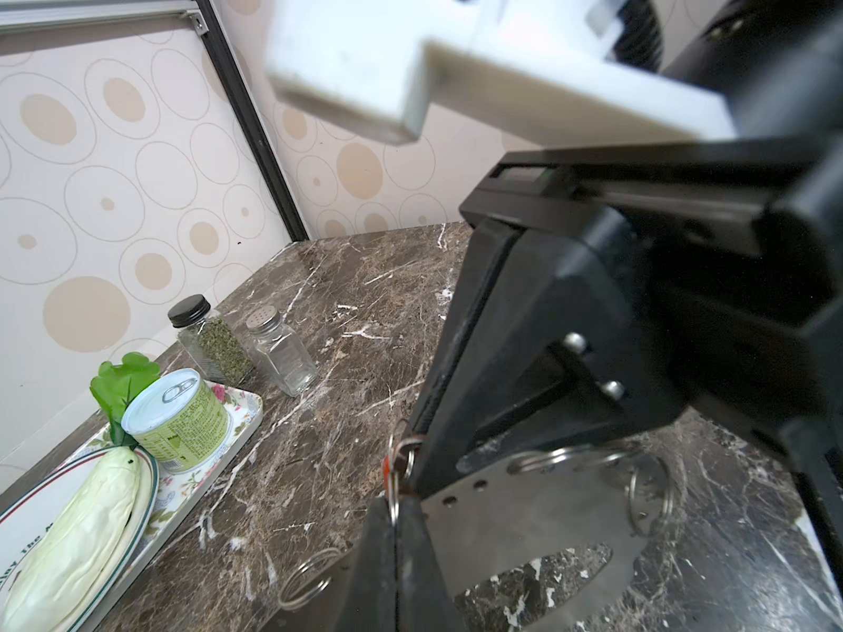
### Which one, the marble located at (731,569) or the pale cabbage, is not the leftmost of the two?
The marble.

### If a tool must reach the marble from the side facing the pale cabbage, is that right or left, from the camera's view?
Left.

